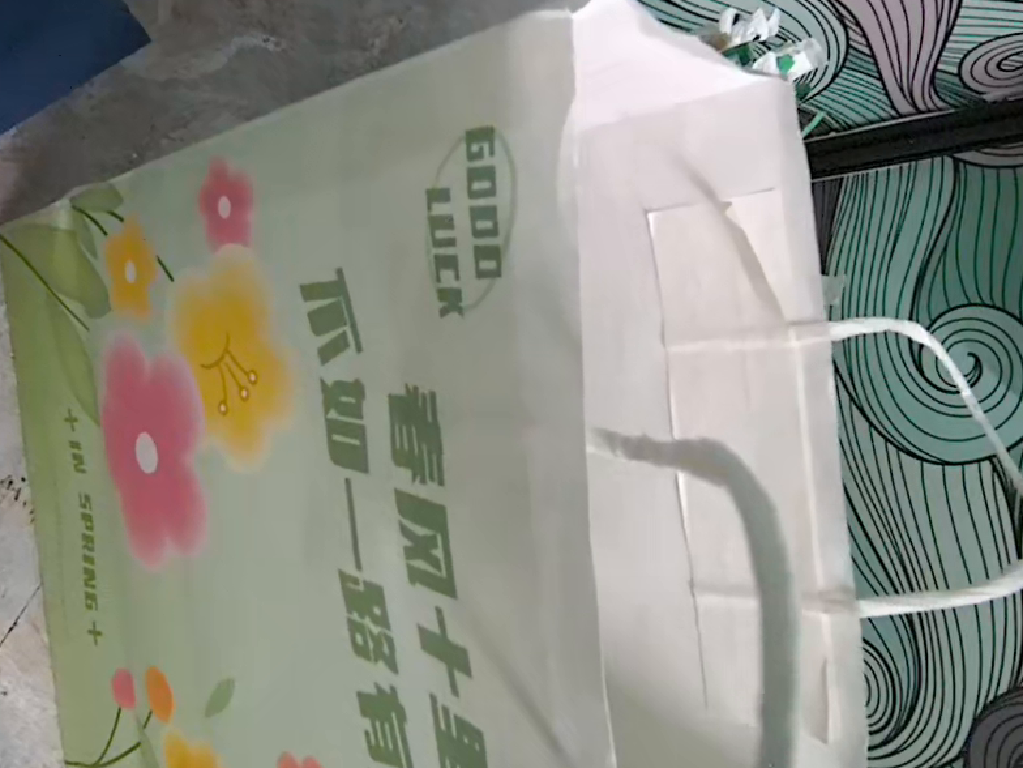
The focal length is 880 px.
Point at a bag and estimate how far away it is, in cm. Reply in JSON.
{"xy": [390, 342], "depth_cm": 18.8}
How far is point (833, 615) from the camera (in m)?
0.252
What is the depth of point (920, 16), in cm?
74.8
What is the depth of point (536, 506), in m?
0.162
